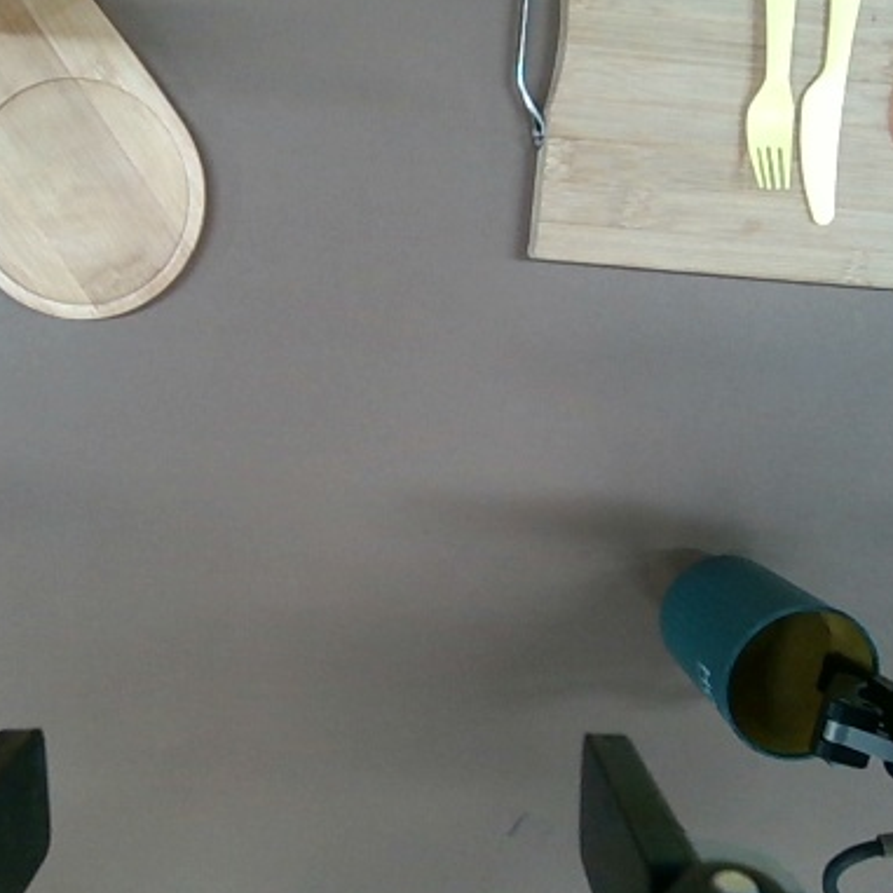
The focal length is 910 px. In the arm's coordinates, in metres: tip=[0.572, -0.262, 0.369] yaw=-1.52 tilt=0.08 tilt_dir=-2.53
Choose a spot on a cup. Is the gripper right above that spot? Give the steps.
Cup: pixel (751, 636)
Going straight down, the gripper lands at: (325, 447)
Offset right in the picture ≈ 0.215 m
Offset up in the picture ≈ -0.087 m
Picture right, in the arm's axes = (cos(yaw), sin(yaw)) = (cos(-1.52), sin(-1.52)) = (0.051, -0.999)
Picture up, in the arm's axes = (-sin(yaw), cos(yaw)) = (0.999, 0.051)
Move = offset right × picture right + offset up × picture up = 0.215 × (0.051, -0.999) + (-0.087) × (0.999, 0.051) = (-0.076, -0.219) m
Target = tip + move = (0.572, -0.262) + (-0.076, -0.219) = (0.496, -0.481) m
Length of the move = √((-0.076)² + (-0.219)²) = 0.232 m
Lined up (within 0.02 m)? 0.232 ≥ 0.02, so no
